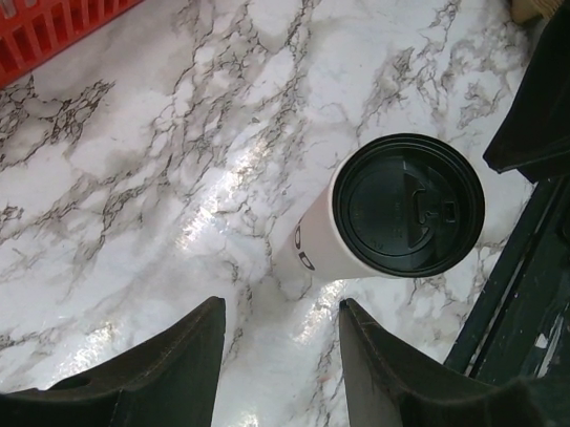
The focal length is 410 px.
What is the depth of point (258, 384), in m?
0.323
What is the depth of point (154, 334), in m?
0.305
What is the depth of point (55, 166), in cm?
30.3
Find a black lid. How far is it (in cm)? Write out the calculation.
Pixel: (408, 199)
Edges: (334, 205), (484, 205)
Size in pixels = 484 - 334 = 150 px
Actual size ≈ 9.1 cm
Depth = focal length × actual size / size in pixels = 410 × 9.1 / 150 = 24.9 cm
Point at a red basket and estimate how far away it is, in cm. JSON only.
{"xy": [9, 37], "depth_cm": 25.7}
